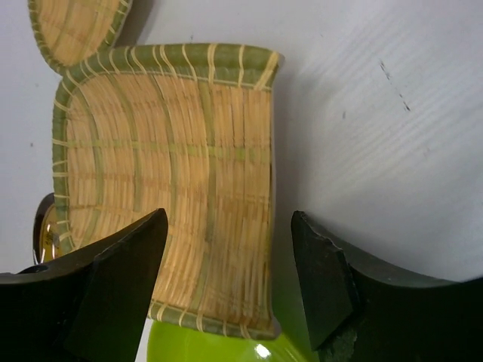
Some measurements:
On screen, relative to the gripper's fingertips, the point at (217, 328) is lower.
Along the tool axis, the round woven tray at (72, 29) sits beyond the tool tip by 18.0 cm.
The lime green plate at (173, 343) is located 11.6 cm from the end effector's fingertips.
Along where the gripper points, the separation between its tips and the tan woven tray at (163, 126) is 6.4 cm.
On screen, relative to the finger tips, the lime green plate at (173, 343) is lower.
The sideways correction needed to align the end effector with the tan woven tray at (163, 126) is 4.3 cm left.
